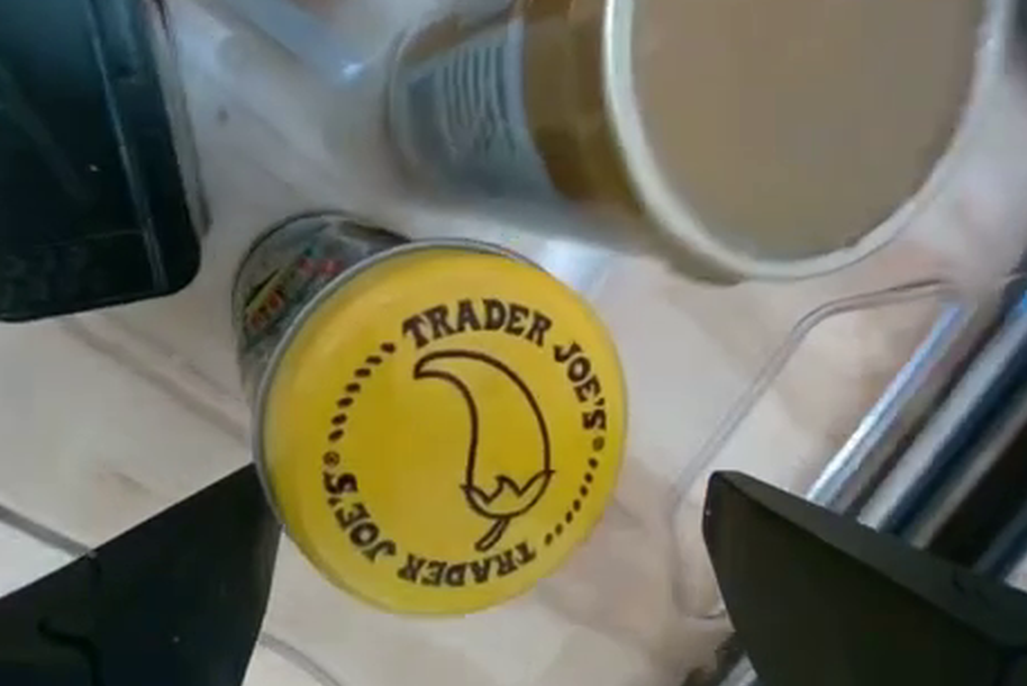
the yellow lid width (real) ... 0.05 m
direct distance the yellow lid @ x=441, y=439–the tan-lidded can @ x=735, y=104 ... 0.05 m
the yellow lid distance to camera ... 0.09 m
